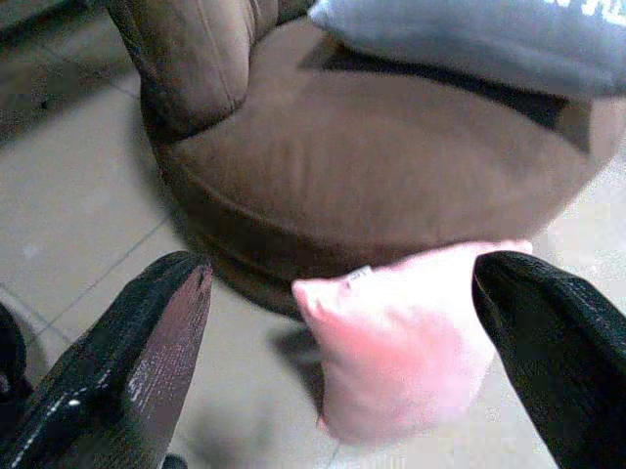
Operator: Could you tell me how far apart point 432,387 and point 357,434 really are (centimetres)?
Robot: I get 18.1 cm.
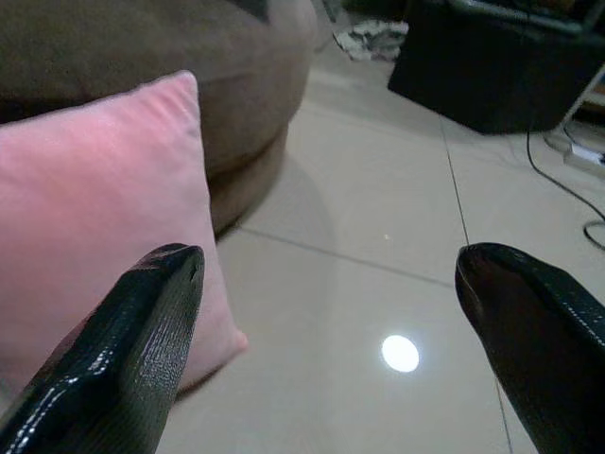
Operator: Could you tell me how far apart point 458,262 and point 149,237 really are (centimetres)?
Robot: I get 29.3 cm.
